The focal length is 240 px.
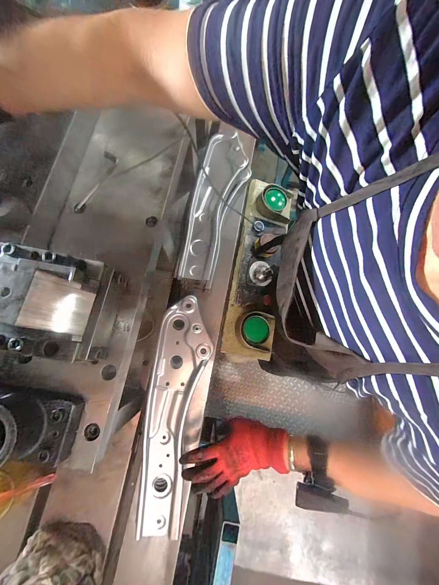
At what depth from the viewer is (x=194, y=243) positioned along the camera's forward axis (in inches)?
22.40

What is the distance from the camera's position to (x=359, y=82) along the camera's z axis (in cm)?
16.4

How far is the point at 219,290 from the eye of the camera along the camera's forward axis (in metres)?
0.605

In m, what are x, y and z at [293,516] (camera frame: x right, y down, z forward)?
(0.279, 0.843, 0.890)

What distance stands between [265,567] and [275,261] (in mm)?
1032

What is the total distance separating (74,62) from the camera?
22.5 cm

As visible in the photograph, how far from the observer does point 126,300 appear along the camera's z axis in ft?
1.196

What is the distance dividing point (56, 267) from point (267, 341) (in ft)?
1.565

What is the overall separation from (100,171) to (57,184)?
0.071 meters

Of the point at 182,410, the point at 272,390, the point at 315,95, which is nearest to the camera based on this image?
the point at 315,95

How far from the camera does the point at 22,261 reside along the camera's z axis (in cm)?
26.6

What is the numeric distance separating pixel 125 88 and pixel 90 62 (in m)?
0.036

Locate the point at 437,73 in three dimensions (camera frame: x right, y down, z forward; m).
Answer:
(0.134, -0.135, 0.146)

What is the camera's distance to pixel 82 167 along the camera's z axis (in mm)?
406

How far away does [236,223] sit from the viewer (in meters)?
0.642

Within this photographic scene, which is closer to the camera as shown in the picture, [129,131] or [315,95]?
[315,95]

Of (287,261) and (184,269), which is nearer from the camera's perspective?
(287,261)

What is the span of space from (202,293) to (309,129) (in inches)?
16.67

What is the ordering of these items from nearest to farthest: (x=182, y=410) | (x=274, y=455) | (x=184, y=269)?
(x=274, y=455) < (x=182, y=410) < (x=184, y=269)

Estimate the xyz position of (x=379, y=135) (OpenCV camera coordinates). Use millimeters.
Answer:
(119, -117, 176)

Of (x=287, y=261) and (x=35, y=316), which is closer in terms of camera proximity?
(x=35, y=316)

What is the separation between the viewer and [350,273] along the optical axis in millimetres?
243

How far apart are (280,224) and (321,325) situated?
0.460 m
